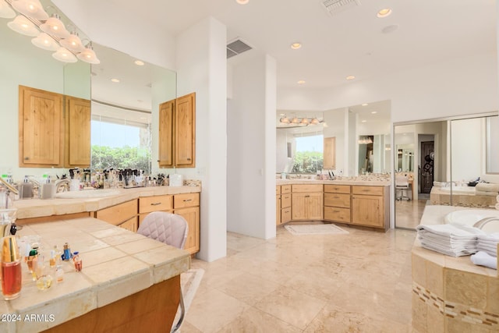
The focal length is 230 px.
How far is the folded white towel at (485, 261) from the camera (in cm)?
120.7
